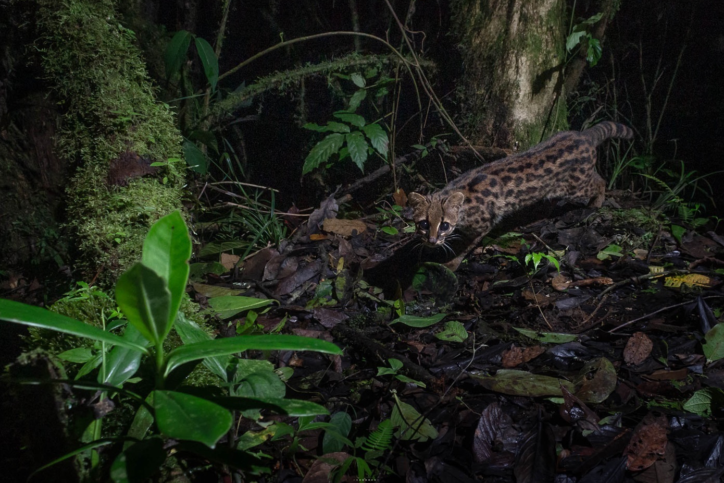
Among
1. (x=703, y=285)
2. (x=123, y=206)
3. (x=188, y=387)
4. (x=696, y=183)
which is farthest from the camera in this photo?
(x=696, y=183)

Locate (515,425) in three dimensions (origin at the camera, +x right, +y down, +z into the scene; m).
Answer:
(0.71, 0.85, 2.18)

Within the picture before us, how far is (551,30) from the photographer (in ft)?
15.4

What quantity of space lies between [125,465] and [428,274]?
8.53 ft

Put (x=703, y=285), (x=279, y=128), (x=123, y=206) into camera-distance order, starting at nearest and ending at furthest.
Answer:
(x=123, y=206), (x=703, y=285), (x=279, y=128)

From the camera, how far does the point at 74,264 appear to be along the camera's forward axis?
104 inches

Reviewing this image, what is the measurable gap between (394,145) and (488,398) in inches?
137

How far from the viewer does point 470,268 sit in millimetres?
3971

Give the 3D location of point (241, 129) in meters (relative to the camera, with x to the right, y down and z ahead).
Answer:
(-1.42, -1.32, 5.54)

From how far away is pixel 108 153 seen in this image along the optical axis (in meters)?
2.72

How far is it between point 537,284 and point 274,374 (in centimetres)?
227

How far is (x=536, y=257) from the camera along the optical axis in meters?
3.49

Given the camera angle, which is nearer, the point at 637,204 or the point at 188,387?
the point at 188,387

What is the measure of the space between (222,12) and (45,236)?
113 inches

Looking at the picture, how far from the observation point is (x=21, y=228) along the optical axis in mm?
3918

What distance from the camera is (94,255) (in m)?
2.52

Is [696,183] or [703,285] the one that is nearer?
[703,285]

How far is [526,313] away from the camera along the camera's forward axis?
3142 millimetres

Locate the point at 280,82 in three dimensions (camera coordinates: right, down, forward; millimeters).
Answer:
(-897, -1754, 5164)

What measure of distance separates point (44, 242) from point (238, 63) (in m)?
2.92

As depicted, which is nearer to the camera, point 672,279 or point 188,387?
point 188,387

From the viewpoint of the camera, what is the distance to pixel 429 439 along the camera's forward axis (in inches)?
82.4

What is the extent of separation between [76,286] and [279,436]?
1.47m
